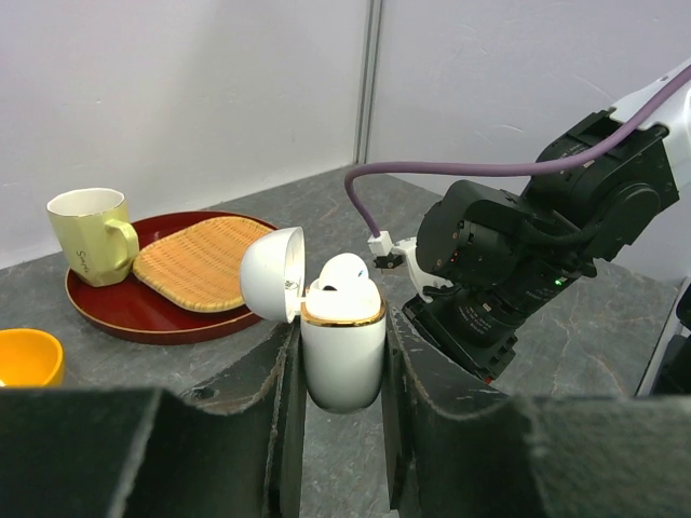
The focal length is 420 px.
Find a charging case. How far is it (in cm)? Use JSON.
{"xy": [341, 317], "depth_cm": 10.3}
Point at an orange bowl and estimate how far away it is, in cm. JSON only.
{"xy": [32, 360], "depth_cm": 40.0}
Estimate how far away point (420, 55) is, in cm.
89.1
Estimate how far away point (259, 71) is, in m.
0.787
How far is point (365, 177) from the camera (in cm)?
97.3
